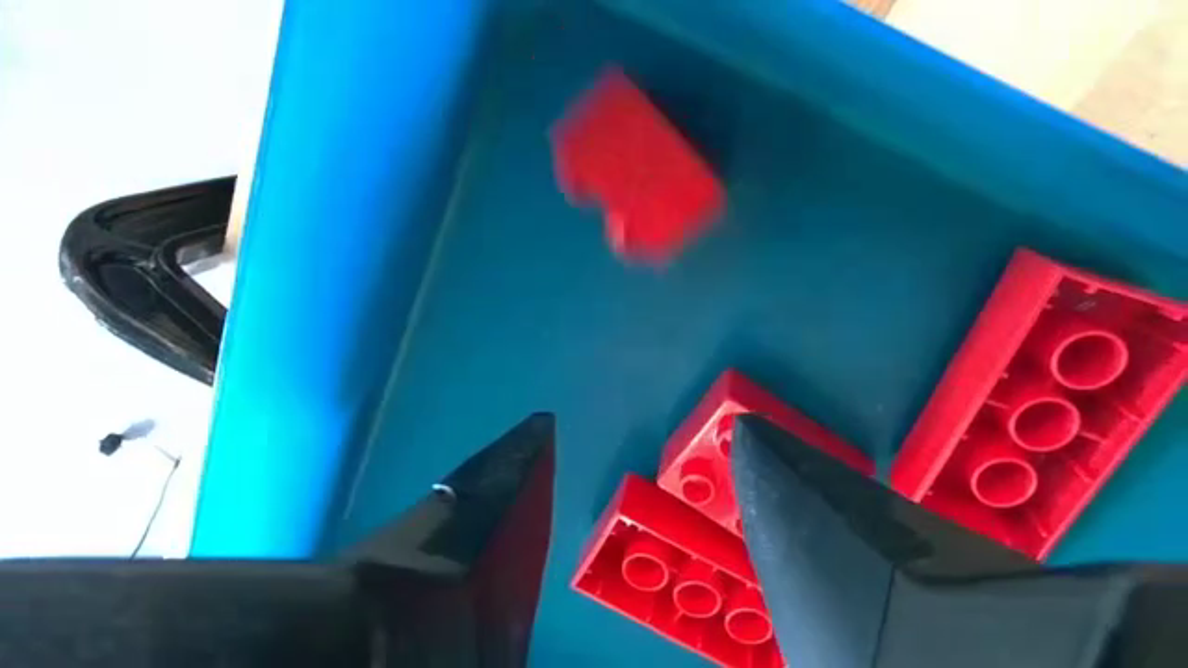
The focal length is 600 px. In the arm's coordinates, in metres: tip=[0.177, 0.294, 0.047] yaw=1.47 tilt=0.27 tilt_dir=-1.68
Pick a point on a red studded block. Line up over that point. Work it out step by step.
Red studded block: pixel (695, 461)
Spot straight below the gripper: (694, 339)
Gap right in the picture ≈ 0.004 m
Gap up in the picture ≈ -0.026 m
Picture right, in the arm's axes = (cos(yaw), sin(yaw)) = (cos(1.47), sin(1.47)) = (0.101, 0.995)
Picture up, in the arm's axes = (-sin(yaw), cos(yaw)) = (-0.995, 0.101)
Move = gap right * picture right + gap up * picture up = 0.004 * (0.101, 0.995) + (-0.026) * (-0.995, 0.101) = (0.026, 0.001) m
Target = tip + move = (0.177, 0.294) + (0.026, 0.001) = (0.203, 0.295) m
Distance to move = sqrt(0.026^2 + 0.001^2) = 0.026 m
Lined up to begin with (within 0.02 m)? 0.026 >= 0.02, so no
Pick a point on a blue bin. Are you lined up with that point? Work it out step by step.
Blue bin: pixel (442, 312)
Spot straight below the gripper: (694, 339)
Gap right in the picture ≈ -0.073 m
Gap up in the picture ≈ 0.004 m
Picture right, in the arm's axes = (cos(yaw), sin(yaw)) = (cos(1.47), sin(1.47)) = (0.101, 0.995)
Picture up, in the arm's axes = (-sin(yaw), cos(yaw)) = (-0.995, 0.101)
Move = gap right * picture right + gap up * picture up = -0.073 * (0.101, 0.995) + 0.004 * (-0.995, 0.101) = (-0.011, -0.072) m
Target = tip + move = (0.177, 0.294) + (-0.011, -0.072) = (0.166, 0.222) m
Distance to move = sqrt((-0.011)^2 + (-0.072)^2) = 0.073 m
Lined up (within 0.02 m)? 0.073 >= 0.02, so no
